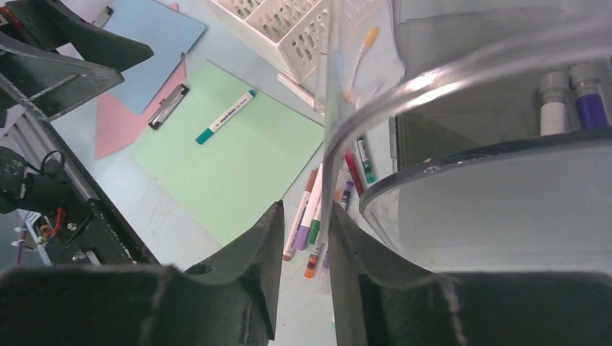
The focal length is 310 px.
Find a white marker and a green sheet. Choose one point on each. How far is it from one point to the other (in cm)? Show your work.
White marker: pixel (249, 95), depth: about 49.9 cm
Green sheet: pixel (226, 176), depth: about 47.0 cm
Offset across the image: about 13.3 cm
Depth offset = 49.9 - 47.0 = 2.9 cm
Total distance = sqrt(offset across the image^2 + depth offset^2) = sqrt(13.3^2 + 2.9^2) = 13.6 cm
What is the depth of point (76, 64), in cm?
28.1
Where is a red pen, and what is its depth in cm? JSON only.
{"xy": [351, 169], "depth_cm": 40.3}
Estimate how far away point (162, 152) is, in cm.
52.8
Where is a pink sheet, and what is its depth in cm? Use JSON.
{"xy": [120, 125], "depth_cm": 59.0}
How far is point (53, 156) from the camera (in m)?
0.615
